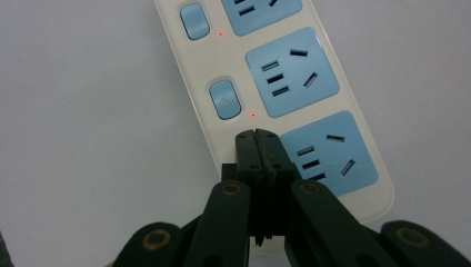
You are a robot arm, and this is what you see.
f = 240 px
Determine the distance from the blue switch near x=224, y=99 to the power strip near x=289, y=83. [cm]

Approx. 3.1 cm

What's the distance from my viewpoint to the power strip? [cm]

Approx. 11.3 cm

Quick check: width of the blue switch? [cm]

Approx. 1.2 cm

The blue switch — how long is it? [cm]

Approx. 1.9 cm

